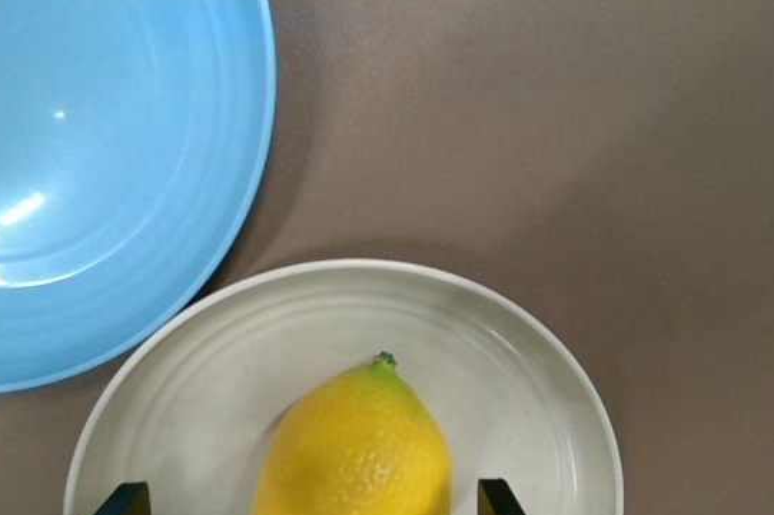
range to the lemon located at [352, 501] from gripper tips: 1.6 centimeters
